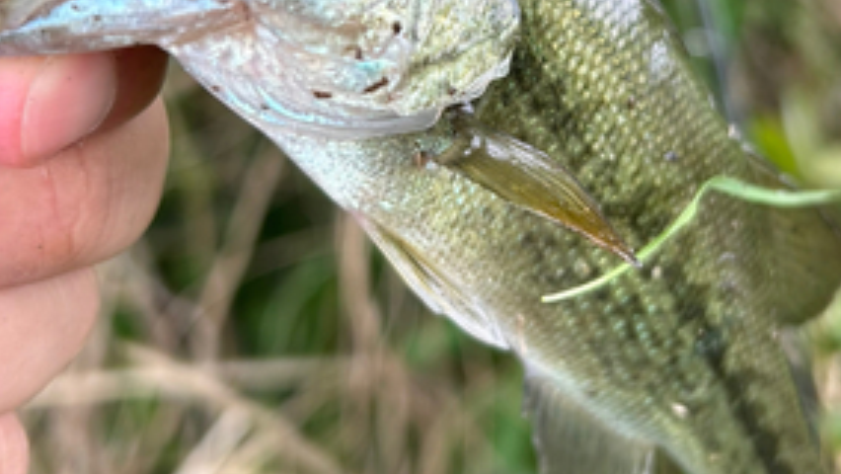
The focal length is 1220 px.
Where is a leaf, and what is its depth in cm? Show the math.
Location: (691, 214)
Opposite edges: (543, 297), (839, 194)
Span in the image = √((839 − 543)² + (297 − 194)²) = 313 px
Real span ≈ 3.9 cm
Depth = focal length × real span ÷ span in the image = 1220 × 3.9 ÷ 313 = 15.2 cm
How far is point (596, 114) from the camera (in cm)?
14.6
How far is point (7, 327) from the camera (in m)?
0.143
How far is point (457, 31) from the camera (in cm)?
13.9
